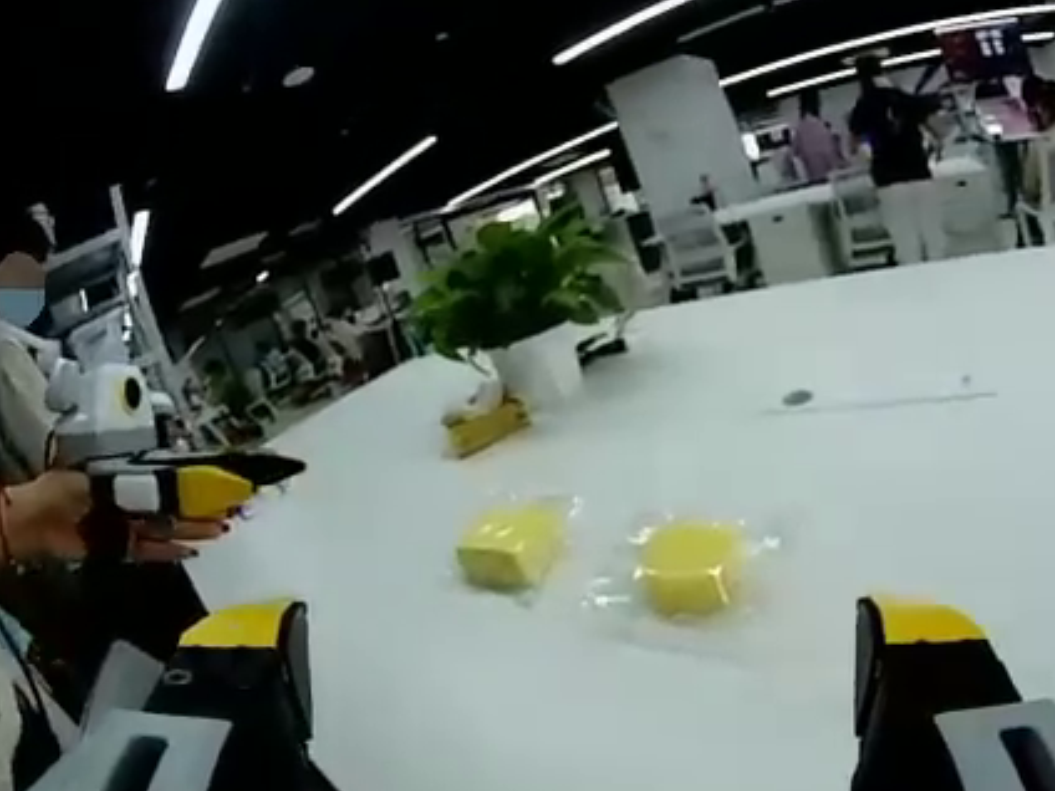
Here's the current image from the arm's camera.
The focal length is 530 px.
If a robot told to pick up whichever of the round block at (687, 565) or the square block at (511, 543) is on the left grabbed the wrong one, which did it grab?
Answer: the round block
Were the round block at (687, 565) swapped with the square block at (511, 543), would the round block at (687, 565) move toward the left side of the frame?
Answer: yes
